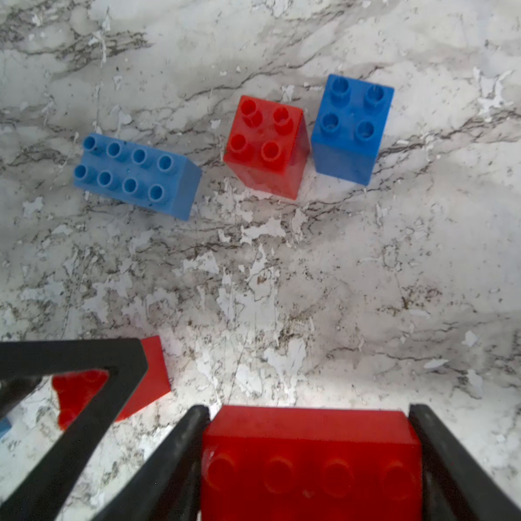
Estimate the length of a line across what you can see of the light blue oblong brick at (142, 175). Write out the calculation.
Physical size: about 6.7 cm
Opposite edges: (81, 157), (195, 191)
Size in the image = sqrt((195 - 81)^2 + (191 - 157)^2) = 119 px
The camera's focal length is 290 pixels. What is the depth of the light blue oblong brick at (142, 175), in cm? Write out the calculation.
Depth = focal length * physical size / size in the image = 290 * 6.7 / 119 = 16.3 cm
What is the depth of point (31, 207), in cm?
19.2
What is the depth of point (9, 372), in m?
0.063
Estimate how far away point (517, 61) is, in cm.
16.5
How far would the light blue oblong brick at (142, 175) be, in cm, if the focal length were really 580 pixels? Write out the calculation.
Depth = focal length * physical size / size in the image = 580 * 6.7 / 119 = 32.7 cm
